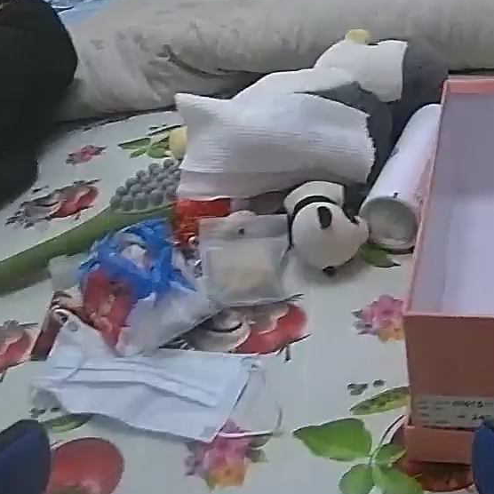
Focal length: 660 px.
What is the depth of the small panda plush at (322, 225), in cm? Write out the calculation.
Physical size ≈ 5.7 cm
Opposite edges: (290, 244), (346, 212)
Size in pixels = sqrt((346 - 290)^2 + (244 - 212)^2) = 64 px
Depth = focal length * physical size / size in pixels = 660 * 5.7 / 64 = 58.8 cm
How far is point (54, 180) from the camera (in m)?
0.844
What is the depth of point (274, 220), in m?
0.611
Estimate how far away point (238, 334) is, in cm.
54.0
